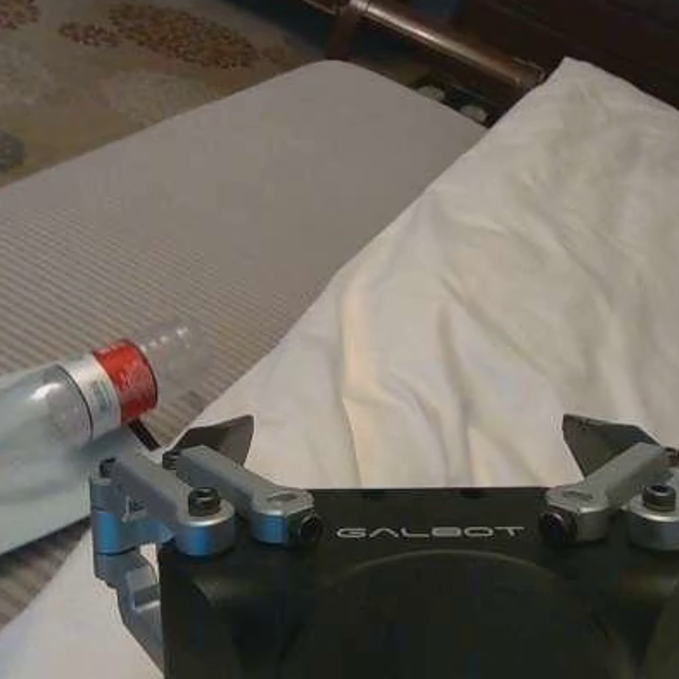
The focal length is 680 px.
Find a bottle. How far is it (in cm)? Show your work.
Position in the image: (68, 403)
Edge pixels: (52, 365), (84, 443)
Span in the image = sqrt((84 - 52)^2 + (443 - 365)^2) = 84 px
Actual span ≈ 6.1 cm
Distance = focal length * actual span / span in the image = 680 * 6.1 / 84 = 49.4 cm
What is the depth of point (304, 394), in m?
0.40
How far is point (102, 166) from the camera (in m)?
0.86
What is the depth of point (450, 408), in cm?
43.6
